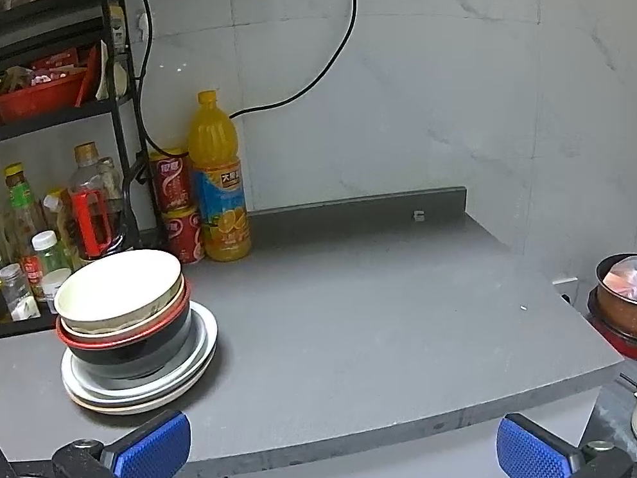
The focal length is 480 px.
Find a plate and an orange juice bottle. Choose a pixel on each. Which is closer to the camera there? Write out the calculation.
Plate: at (176, 393), depth ≈ 46.0 cm
Orange juice bottle: at (212, 132), depth ≈ 65.3 cm
Comparison: 46.0 < 65.3
Answer: plate
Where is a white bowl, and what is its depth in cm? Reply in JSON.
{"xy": [116, 292], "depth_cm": 47.5}
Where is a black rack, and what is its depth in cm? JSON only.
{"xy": [88, 25], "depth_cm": 55.5}
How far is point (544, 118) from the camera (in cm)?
84.5
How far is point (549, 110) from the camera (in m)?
0.836
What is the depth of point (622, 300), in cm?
82.1
